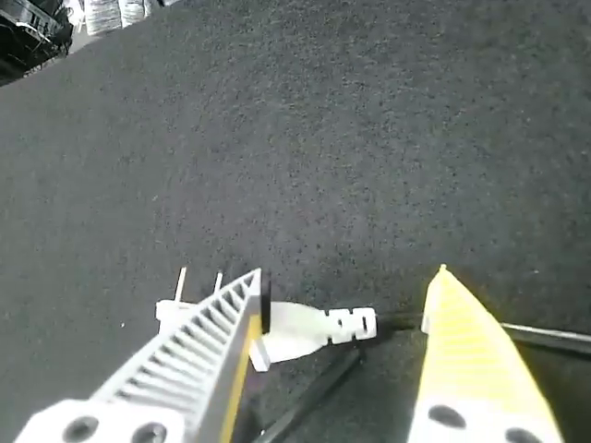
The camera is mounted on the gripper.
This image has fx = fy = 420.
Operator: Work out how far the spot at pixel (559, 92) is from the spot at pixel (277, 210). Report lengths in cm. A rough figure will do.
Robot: About 9 centimetres
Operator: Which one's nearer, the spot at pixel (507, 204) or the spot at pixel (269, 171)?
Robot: The spot at pixel (507, 204)
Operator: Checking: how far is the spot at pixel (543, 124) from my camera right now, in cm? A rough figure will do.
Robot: About 12 centimetres
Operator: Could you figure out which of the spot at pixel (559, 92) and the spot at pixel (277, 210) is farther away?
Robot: The spot at pixel (277, 210)
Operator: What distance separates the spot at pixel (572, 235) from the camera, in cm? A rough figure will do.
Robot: About 11 centimetres
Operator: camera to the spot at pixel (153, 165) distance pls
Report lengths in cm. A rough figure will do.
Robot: About 18 centimetres
